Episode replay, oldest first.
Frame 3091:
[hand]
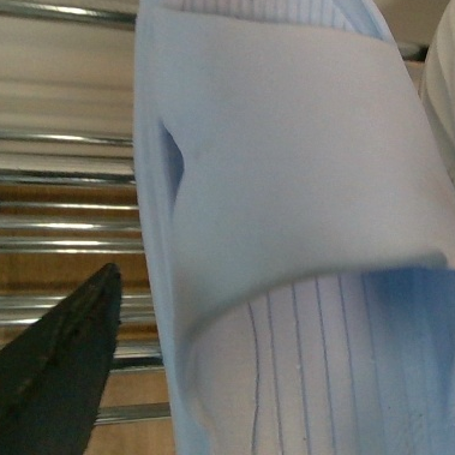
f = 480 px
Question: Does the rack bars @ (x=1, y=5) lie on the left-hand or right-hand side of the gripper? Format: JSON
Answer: {"result": "left"}

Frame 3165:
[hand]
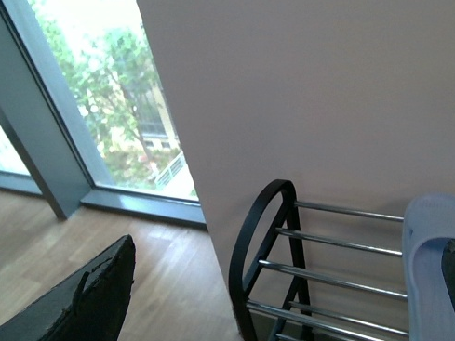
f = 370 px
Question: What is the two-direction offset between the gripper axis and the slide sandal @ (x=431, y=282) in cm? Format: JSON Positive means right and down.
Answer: {"right_cm": 16.7, "down_cm": 22.1}

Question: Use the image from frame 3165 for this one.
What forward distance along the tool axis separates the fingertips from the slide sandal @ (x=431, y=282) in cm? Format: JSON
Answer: {"result_cm": 19.0}

